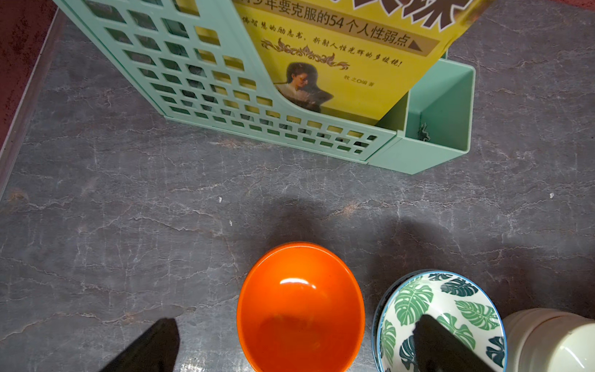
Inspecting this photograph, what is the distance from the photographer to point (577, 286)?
30.9 cm

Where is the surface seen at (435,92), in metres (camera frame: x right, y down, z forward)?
(0.157, -0.099, 0.281)

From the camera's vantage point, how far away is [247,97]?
0.220 m

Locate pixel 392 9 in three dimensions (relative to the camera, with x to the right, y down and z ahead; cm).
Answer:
(5.0, -8.6, 13.0)

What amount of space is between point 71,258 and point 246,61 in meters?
0.280

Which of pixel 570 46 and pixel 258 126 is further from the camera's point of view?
pixel 570 46

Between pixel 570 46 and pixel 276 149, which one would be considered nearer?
pixel 276 149

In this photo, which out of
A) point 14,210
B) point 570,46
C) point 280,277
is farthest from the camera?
point 570,46

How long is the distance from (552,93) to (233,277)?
1.603 feet

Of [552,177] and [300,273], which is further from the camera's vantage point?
[552,177]

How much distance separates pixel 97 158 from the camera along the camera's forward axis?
0.285 m

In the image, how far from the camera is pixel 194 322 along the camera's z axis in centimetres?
26.6

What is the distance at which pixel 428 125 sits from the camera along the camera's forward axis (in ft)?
0.991

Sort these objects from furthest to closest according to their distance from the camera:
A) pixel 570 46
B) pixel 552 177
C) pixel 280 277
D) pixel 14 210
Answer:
pixel 570 46
pixel 552 177
pixel 14 210
pixel 280 277

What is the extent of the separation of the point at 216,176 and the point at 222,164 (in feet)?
0.052

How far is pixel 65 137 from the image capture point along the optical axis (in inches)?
11.24

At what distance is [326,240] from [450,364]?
220mm

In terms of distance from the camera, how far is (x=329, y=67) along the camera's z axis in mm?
185

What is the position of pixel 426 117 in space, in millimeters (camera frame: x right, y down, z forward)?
(160, -79, 309)

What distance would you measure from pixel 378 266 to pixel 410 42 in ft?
0.740

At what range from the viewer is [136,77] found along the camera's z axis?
0.221 meters

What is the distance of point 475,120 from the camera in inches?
13.12

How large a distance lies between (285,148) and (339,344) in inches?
8.01
